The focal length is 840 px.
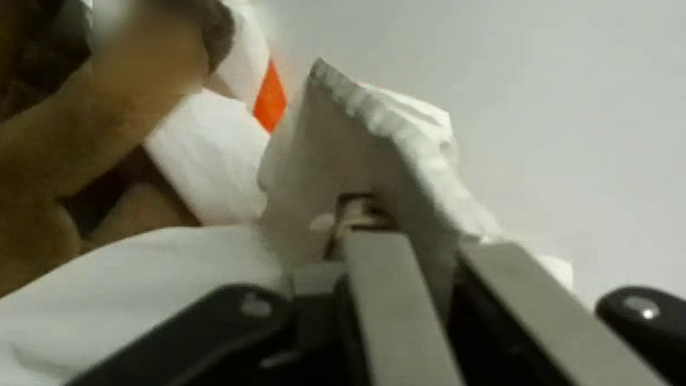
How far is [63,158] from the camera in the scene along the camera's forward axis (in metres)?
0.215

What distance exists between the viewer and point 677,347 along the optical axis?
12.2 centimetres

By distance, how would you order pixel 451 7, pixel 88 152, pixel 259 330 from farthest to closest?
pixel 451 7, pixel 88 152, pixel 259 330

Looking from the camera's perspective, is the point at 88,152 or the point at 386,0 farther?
the point at 386,0

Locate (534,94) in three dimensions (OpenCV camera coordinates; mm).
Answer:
(53, -28, 245)

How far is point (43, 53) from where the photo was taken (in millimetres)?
256

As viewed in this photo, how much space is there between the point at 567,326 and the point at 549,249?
0.486 ft

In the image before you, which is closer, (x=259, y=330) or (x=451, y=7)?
(x=259, y=330)

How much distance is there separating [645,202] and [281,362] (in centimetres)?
15.8

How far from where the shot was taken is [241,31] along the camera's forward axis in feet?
0.841

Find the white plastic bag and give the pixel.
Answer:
[17, 335]

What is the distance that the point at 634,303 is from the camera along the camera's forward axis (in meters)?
0.131

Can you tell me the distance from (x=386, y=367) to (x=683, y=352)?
0.149 ft

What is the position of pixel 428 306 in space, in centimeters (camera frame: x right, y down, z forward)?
(1.1, 1.5, 11.6)

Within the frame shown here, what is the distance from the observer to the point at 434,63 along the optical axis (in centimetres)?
25.1

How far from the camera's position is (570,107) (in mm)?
243

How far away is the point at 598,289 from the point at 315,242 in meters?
0.105

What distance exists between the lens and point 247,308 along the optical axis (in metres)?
0.117
